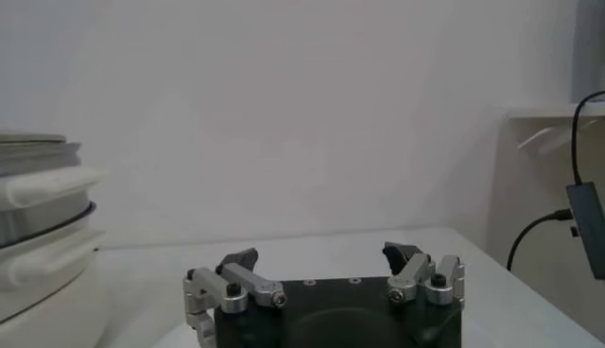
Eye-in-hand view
[request] Determine the distance from the surface at (x=131, y=27) to the surface at (x=185, y=159). Answer in metres. Digits only.
[reply] 0.253
[request] How far is the surface at (x=547, y=182) away from the surface at (x=350, y=75)? Answer in metres. Digits only.
[reply] 0.406
[request] Is the gap between the camera and the surface at (x=185, y=159) smaller than 2 m?
[reply] yes
[request] Give the depth of the surface at (x=547, y=182) relative to the camera. Answer in metres. Digits only.
[reply] 0.556
[request] closest to cam between the surface at (x=131, y=27) and the surface at (x=50, y=222)?
[reply] surface at (x=50, y=222)
[request] Guess how far the surface at (x=350, y=75) is from the lens. Answer in metres. Digits only.
[reply] 0.563
[request] I'd like to know the distance between the surface at (x=50, y=222) and the surface at (x=201, y=24). Answer in metres. Digits only.
[reply] 0.423
